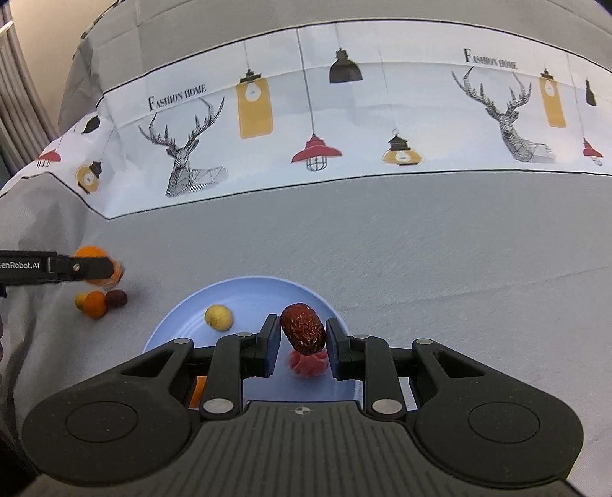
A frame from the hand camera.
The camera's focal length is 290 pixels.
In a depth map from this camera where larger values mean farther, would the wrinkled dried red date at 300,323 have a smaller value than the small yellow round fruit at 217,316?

Yes.

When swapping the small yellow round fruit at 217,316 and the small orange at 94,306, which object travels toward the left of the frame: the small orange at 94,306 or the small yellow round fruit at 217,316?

The small yellow round fruit.

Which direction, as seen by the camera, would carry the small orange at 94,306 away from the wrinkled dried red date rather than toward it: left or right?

Left.

